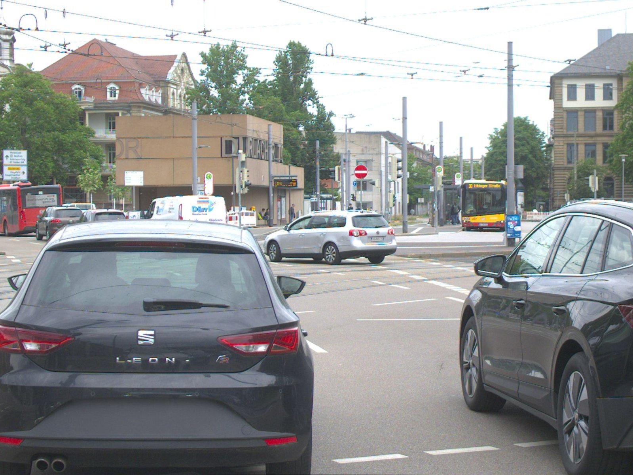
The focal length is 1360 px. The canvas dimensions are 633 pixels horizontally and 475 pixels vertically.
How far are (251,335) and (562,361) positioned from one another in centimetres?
249

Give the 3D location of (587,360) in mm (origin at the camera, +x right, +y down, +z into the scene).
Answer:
(1562, 703, 7834)

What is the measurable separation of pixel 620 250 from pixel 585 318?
436mm

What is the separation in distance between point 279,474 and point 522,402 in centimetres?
295

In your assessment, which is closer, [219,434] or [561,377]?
[219,434]

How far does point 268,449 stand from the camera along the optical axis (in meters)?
6.32

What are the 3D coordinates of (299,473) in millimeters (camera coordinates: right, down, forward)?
(-83, 1117, 6459)

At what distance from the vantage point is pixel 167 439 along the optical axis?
245 inches

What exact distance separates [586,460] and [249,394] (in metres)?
2.27

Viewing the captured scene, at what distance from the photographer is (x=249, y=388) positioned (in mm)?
6338

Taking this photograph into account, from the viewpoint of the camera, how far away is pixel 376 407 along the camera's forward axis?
10.7m

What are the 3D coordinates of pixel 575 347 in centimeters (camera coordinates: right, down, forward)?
(149, 63, 785)

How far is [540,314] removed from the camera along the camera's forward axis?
8.47 m

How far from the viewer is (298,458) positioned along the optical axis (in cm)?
643

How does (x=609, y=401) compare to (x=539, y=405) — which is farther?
(x=539, y=405)

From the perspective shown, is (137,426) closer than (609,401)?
Yes

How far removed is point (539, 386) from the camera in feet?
28.0

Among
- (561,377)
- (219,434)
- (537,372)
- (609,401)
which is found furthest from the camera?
(537,372)

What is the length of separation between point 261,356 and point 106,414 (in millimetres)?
777

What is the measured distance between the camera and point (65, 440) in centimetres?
618

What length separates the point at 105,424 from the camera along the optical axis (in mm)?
6242

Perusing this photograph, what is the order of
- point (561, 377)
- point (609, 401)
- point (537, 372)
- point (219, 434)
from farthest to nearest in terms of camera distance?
point (537, 372) > point (561, 377) > point (609, 401) > point (219, 434)

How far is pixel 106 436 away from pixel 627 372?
103 inches
